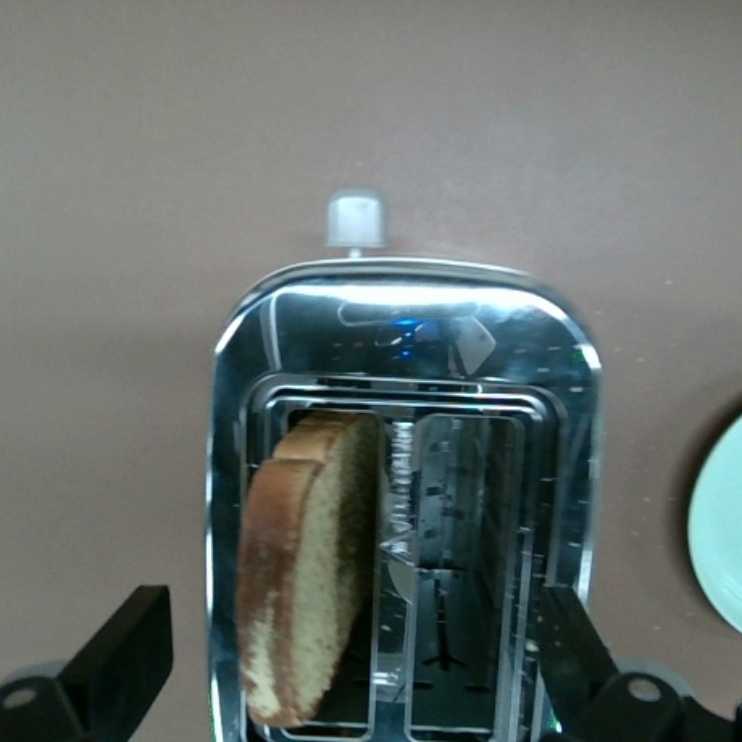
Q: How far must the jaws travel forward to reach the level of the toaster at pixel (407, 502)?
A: 0.074 metres
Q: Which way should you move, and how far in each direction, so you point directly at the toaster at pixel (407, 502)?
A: 0.014 metres to the right and 0.002 metres up
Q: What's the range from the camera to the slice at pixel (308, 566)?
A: 0.208 metres
